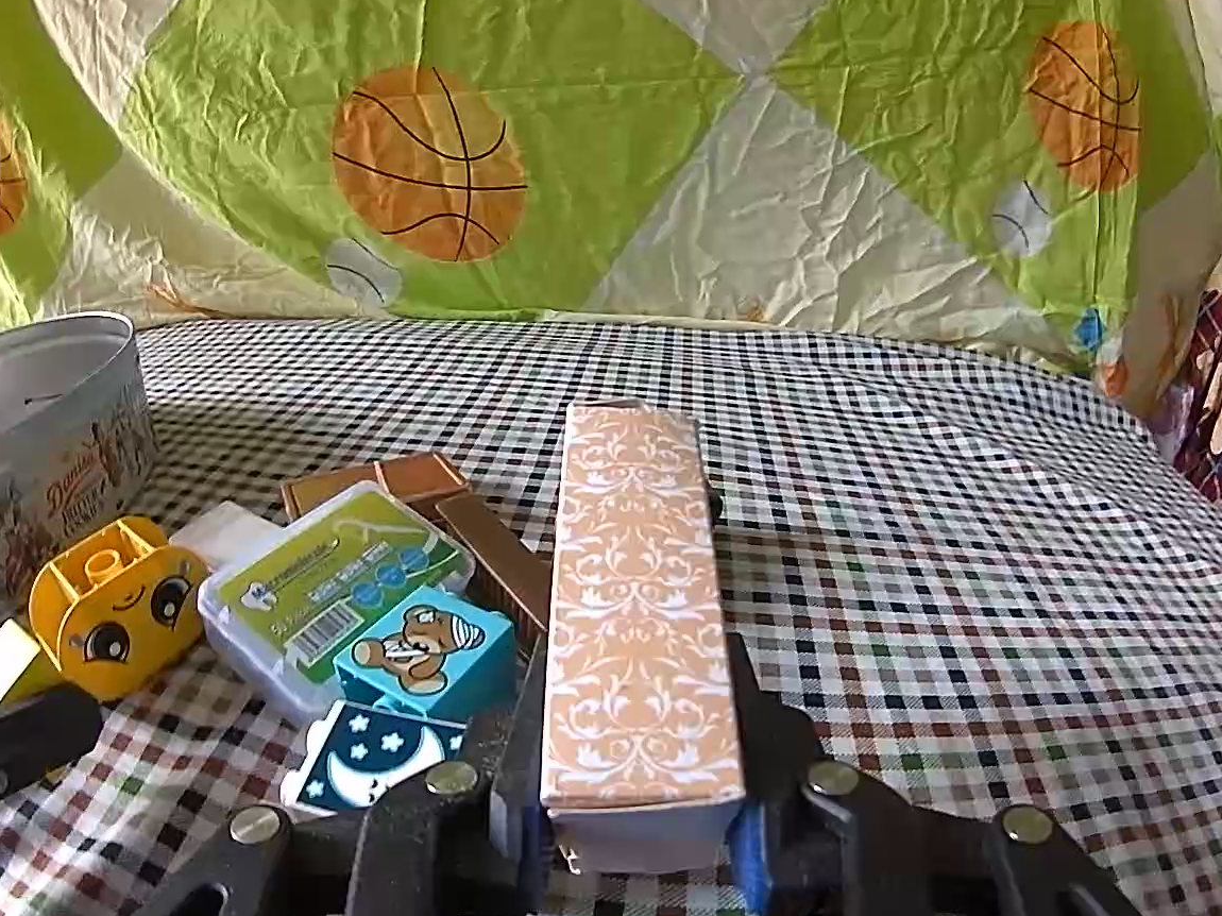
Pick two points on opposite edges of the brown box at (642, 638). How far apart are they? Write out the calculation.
Real span: about 2.4 cm
Edge pixels: (548, 638), (724, 638)
Apparent span = 724 - 548 = 176 px
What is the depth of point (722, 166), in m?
0.448
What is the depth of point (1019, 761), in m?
0.164
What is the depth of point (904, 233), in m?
0.469
